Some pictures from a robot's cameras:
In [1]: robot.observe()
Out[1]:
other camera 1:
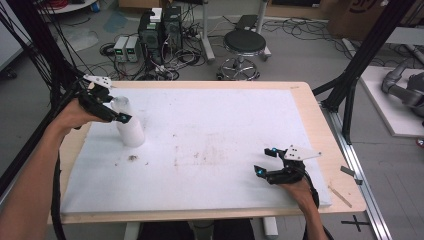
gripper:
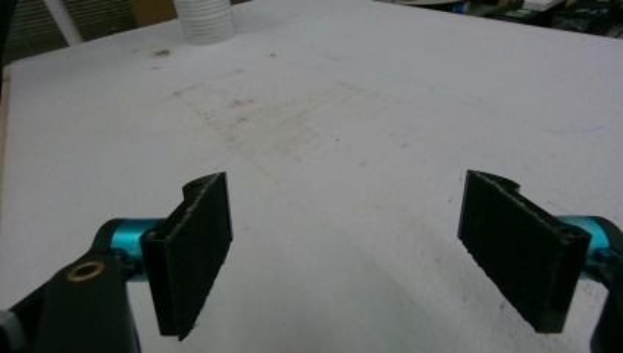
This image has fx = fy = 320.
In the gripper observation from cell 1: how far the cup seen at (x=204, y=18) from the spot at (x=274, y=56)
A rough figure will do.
0.12 m.
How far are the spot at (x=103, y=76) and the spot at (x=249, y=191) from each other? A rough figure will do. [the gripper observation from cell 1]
0.29 m.
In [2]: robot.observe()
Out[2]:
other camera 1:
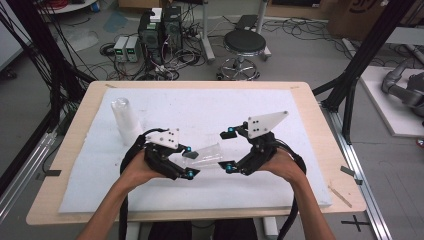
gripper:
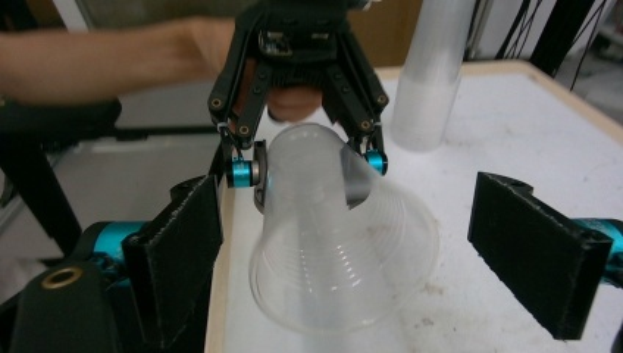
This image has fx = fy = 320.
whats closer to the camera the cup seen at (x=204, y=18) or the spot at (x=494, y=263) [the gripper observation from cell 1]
The spot at (x=494, y=263).
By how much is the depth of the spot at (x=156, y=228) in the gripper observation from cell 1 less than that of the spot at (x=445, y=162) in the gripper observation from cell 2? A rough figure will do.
0.33 m.
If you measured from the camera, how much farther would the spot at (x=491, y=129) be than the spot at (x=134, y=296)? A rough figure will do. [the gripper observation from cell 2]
0.38 m.
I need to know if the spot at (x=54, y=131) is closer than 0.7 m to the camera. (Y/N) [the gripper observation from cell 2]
Y.
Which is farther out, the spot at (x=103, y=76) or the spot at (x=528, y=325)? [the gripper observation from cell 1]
The spot at (x=103, y=76).
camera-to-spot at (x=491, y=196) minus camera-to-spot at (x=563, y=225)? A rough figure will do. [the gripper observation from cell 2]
0.02 m.
